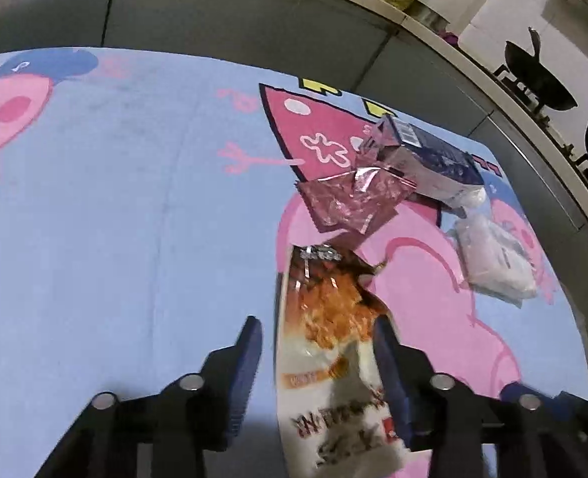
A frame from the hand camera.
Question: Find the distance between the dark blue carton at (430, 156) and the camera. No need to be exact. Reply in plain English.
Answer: The camera's distance to the dark blue carton at (430, 156) comes out to 23 centimeters.

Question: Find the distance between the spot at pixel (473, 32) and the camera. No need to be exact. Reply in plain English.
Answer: The camera's distance to the spot at pixel (473, 32) comes out to 93 centimeters.

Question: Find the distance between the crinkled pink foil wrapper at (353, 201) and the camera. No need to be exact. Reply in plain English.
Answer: The camera's distance to the crinkled pink foil wrapper at (353, 201) comes out to 21 centimeters.

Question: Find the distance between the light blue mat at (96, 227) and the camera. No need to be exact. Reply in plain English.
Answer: The camera's distance to the light blue mat at (96, 227) comes out to 14 centimeters.

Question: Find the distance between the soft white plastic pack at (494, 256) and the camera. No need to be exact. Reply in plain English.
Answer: The camera's distance to the soft white plastic pack at (494, 256) comes out to 23 centimeters.

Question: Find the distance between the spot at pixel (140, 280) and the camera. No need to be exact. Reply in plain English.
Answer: The camera's distance to the spot at pixel (140, 280) comes out to 14 centimeters.

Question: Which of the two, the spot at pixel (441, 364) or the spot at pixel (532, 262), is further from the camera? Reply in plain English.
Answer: Of the spot at pixel (441, 364) and the spot at pixel (532, 262), the more remote from the camera is the spot at pixel (532, 262).

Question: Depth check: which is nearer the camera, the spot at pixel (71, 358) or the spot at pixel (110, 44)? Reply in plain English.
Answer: In the comparison between the spot at pixel (71, 358) and the spot at pixel (110, 44), the closer to the camera is the spot at pixel (71, 358).

